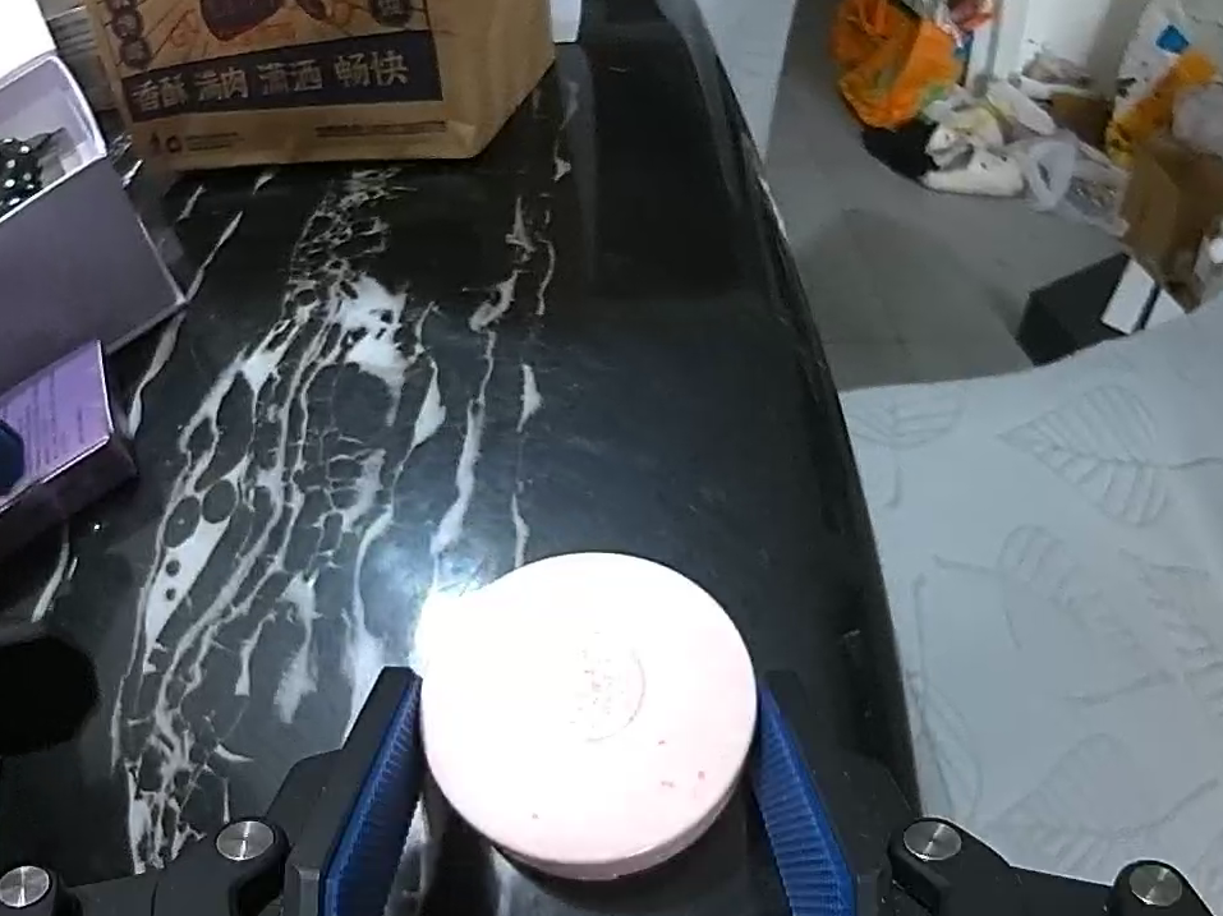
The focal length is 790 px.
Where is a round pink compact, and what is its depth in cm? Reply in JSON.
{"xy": [588, 693], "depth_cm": 10.8}
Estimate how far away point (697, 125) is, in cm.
25.7
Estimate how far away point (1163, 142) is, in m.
1.207
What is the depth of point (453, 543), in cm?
15.7
